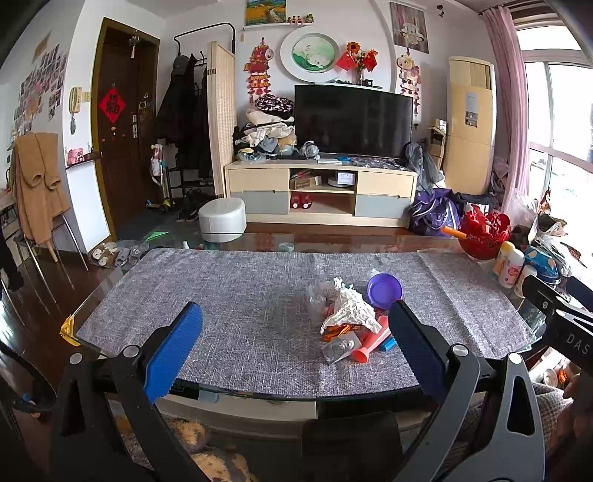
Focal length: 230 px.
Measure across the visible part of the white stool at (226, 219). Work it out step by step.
Real span ≈ 30.7 cm
Endpoints: (199, 223), (246, 217)
Span in the image = √((246 - 199)² + (223 - 217)²) = 47 px
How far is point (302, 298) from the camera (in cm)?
45.6
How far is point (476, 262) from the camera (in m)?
0.547
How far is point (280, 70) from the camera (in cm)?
167.1
